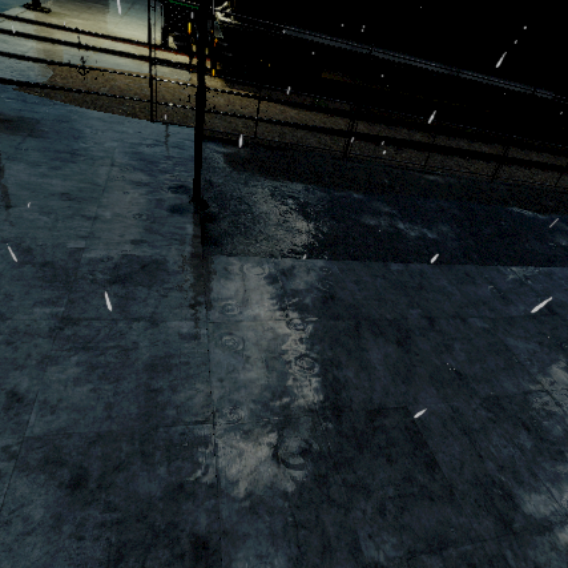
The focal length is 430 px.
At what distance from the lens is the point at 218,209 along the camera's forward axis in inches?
286

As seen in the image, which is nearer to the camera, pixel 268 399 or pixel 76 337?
pixel 268 399

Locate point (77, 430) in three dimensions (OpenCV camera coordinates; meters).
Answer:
(-1.46, 1.06, 3.15)

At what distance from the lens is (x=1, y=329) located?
3.87 metres

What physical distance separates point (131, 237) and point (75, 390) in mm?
2397

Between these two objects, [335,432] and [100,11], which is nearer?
[335,432]

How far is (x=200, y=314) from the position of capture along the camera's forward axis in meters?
4.41

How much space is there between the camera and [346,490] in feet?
9.81

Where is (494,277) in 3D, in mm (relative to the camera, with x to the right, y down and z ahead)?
(3189, -99, 6158)

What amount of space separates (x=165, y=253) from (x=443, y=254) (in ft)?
15.6

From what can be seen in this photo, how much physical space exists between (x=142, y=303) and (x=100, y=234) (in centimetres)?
140

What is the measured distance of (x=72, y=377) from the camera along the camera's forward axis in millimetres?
3541

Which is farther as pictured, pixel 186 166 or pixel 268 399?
pixel 186 166

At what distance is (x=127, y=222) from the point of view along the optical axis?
5666mm

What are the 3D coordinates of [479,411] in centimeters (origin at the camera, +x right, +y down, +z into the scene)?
(188, 123, 383)

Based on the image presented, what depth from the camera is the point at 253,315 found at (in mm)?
4506

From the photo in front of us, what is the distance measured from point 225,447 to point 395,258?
15.7 ft

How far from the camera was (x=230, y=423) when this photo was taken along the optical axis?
3350 millimetres

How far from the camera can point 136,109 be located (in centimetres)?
930

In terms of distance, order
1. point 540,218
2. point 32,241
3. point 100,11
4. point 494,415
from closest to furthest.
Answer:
point 494,415
point 32,241
point 540,218
point 100,11

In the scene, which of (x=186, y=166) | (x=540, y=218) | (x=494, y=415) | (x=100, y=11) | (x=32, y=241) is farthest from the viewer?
(x=100, y=11)

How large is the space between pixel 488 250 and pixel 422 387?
16.4 ft

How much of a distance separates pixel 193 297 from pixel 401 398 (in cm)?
237
